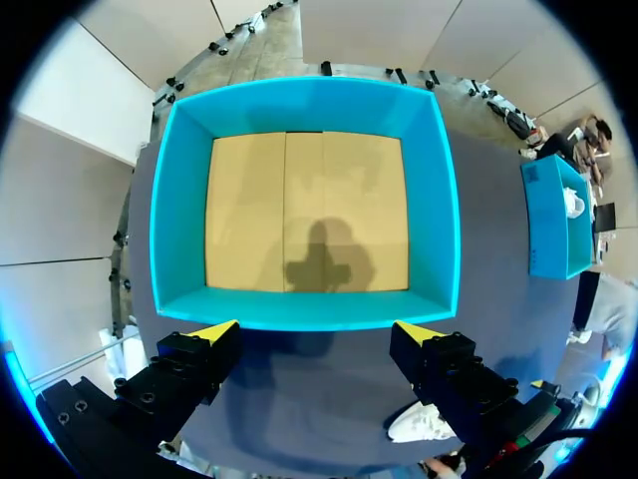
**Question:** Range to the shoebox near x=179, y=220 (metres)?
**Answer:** The camera is 0.261 meters from the shoebox near x=179, y=220.

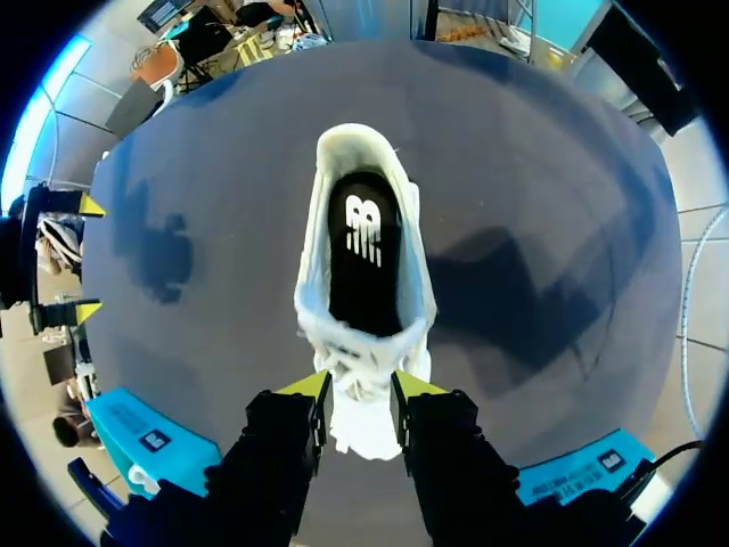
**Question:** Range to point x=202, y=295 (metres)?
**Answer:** The camera is 0.268 meters from point x=202, y=295.

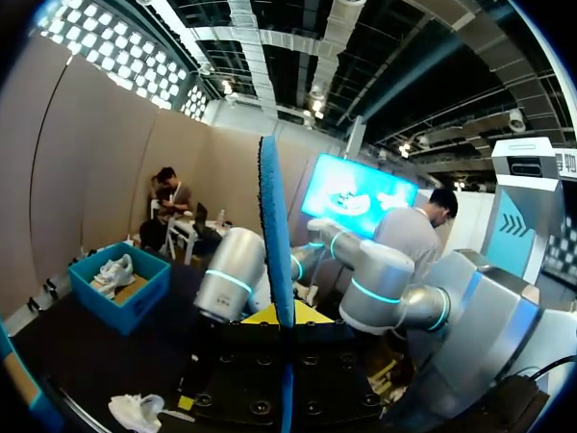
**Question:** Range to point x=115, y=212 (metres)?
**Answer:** The camera is 1.741 meters from point x=115, y=212.

